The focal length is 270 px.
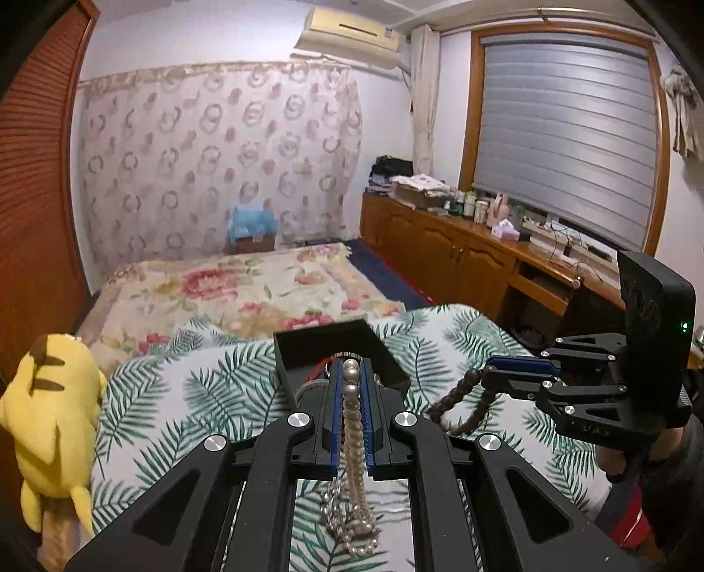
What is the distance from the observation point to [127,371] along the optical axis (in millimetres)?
285

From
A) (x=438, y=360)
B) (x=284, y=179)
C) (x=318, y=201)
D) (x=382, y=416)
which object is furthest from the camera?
(x=318, y=201)

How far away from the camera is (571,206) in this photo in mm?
1163

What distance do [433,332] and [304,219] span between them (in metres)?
1.900

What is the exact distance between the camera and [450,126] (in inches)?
69.36

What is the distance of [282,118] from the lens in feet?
5.470

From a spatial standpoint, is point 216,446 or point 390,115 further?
point 390,115

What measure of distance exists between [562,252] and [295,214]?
76.66 inches

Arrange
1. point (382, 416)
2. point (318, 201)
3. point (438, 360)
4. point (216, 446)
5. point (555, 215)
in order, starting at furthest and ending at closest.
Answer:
point (318, 201) → point (555, 215) → point (438, 360) → point (382, 416) → point (216, 446)

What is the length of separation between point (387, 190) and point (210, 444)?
2.247 meters

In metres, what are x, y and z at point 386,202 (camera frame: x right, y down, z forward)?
(0.279, -0.770, 2.035)

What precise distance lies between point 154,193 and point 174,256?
0.527 m

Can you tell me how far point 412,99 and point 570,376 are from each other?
97.80 inches

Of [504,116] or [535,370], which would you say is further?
[504,116]

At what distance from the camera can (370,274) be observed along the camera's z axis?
1309mm

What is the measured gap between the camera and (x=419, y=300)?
1128 mm

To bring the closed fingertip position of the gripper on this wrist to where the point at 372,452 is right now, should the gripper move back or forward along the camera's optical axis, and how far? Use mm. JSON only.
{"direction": "back", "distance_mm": 60}

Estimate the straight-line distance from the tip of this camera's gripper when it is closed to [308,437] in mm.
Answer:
58

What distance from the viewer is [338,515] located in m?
0.189

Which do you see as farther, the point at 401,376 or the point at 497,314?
the point at 497,314

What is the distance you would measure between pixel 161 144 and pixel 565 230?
272.1 cm

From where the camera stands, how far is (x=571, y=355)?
155mm

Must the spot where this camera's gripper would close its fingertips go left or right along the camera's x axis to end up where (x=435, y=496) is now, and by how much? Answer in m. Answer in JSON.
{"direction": "right", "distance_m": 0.020}

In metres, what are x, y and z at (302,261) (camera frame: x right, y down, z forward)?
(-0.253, -0.194, 1.362)

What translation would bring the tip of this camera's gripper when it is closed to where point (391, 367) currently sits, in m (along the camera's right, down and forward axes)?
(0.048, 0.047, 0.185)

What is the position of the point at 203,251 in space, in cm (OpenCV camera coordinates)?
(-115.6, -37.8, 186.0)

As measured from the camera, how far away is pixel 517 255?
1171 mm
